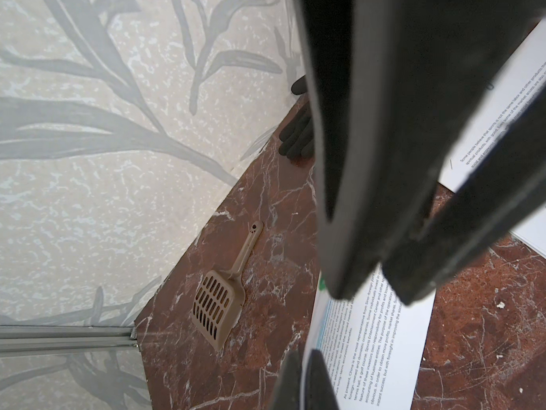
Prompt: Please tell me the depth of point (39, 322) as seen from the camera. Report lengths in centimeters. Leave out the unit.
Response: 50.8

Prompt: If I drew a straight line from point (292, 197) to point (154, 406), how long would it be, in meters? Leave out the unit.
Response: 0.405

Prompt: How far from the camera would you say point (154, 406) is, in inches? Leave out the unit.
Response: 18.4

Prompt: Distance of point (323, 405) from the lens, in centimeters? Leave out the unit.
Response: 6.6

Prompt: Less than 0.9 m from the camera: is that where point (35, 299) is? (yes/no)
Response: Yes.

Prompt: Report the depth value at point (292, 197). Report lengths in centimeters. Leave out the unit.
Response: 42.7

